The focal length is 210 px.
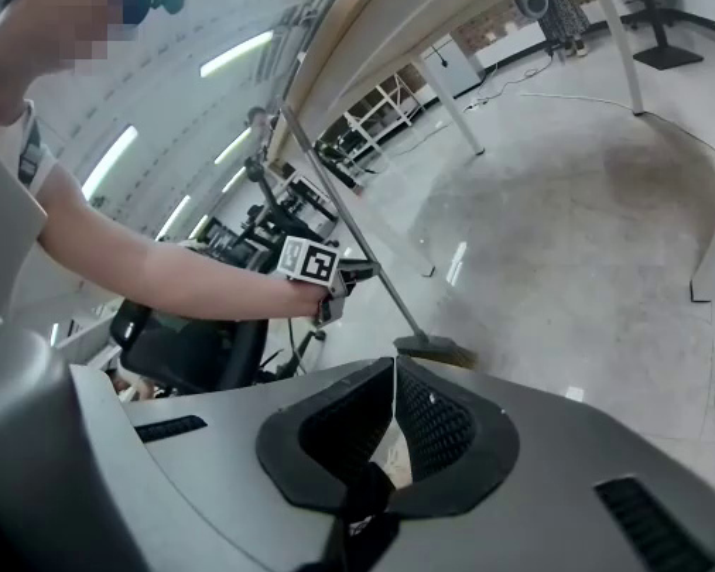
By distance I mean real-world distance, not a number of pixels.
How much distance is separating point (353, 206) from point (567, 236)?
0.682 meters

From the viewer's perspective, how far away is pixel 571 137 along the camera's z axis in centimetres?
50.4

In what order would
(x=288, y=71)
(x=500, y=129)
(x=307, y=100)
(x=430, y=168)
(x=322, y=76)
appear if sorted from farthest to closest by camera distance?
(x=288, y=71)
(x=430, y=168)
(x=500, y=129)
(x=307, y=100)
(x=322, y=76)

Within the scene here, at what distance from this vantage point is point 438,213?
1.001m

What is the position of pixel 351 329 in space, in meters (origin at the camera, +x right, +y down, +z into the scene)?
(-0.033, 0.216, 1.058)

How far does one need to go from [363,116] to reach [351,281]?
3787mm

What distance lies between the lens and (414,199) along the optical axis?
1267mm

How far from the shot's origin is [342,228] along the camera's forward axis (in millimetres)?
2049

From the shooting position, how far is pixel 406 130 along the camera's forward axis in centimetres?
251.0

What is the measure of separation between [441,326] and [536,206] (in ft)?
1.840

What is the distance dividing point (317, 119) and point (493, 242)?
0.684m

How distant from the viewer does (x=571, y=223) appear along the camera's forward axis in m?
0.443

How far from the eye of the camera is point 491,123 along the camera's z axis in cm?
101.9

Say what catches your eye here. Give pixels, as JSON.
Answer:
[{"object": "broom handle", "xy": [355, 229]}]

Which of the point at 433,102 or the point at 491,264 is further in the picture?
the point at 433,102

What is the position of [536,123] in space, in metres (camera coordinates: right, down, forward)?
(0.932, -0.857, 0.698)

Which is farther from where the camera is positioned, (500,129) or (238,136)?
(238,136)

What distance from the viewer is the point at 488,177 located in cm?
83.0
